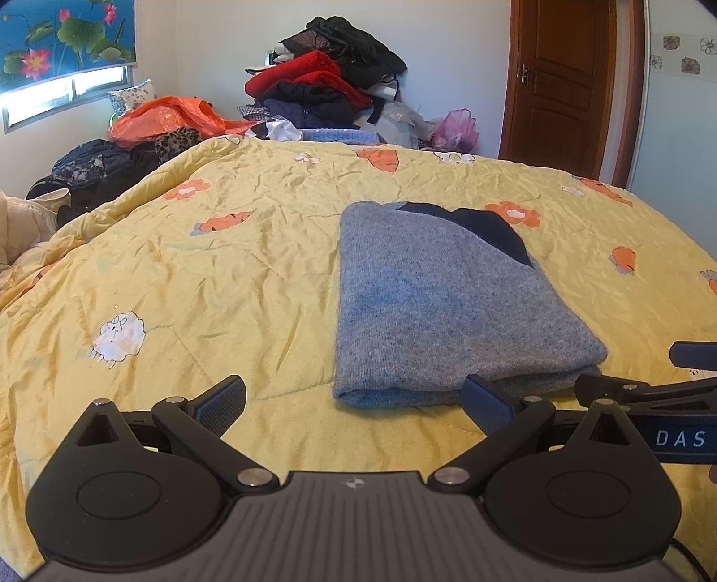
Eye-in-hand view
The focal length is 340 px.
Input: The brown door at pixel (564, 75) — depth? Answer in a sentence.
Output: It's 66.0 inches away.
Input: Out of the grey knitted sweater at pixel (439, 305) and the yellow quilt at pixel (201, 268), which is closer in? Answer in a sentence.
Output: The nearer one is the grey knitted sweater.
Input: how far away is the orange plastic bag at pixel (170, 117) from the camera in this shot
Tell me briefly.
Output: Roughly 32.0 inches from the viewpoint.
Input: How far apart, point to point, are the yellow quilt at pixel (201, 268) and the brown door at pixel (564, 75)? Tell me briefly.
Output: Somewhere around 105.9 inches.
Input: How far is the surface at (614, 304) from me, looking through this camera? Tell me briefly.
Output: 11.6 inches from the camera.
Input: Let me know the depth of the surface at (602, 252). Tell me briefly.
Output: Close to 15.1 inches.
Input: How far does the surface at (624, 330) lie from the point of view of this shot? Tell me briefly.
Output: About 10.2 inches.
